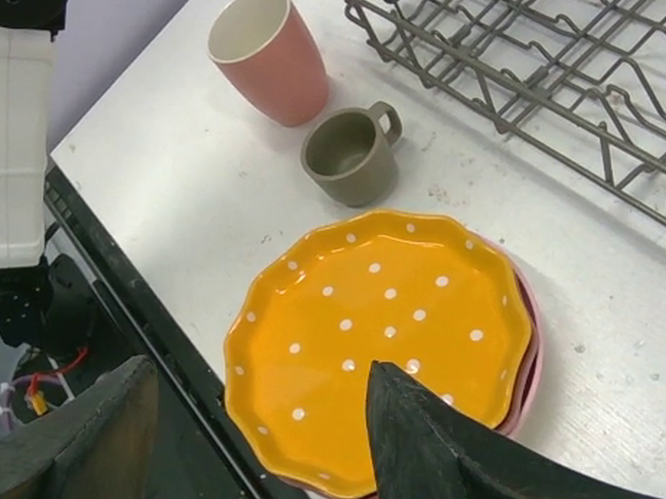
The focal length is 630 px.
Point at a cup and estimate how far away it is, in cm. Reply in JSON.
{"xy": [265, 56], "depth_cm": 49.8}
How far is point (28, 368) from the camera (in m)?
0.629
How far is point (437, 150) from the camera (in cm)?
49.7
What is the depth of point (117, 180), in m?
0.689
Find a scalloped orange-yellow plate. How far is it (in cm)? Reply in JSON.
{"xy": [389, 287], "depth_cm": 41.8}
